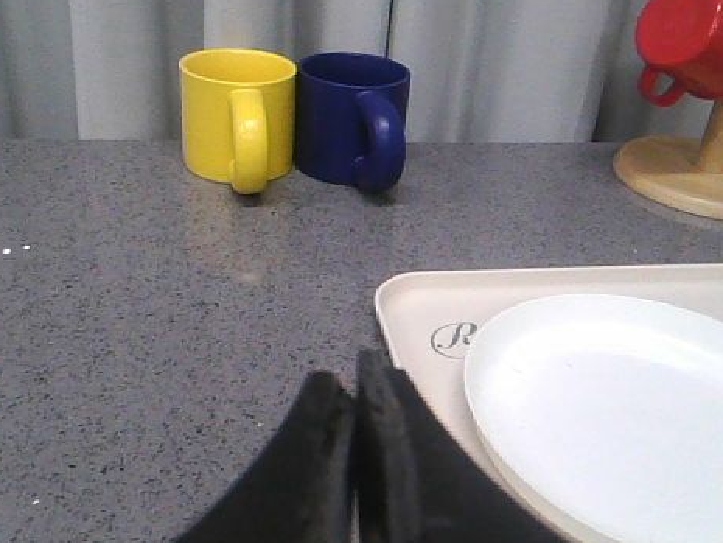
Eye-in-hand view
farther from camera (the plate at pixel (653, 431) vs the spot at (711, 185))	the spot at (711, 185)
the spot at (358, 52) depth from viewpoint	0.63 meters
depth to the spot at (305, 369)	0.40 meters
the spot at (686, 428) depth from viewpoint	0.38 meters
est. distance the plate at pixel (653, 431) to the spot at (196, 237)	0.30 meters
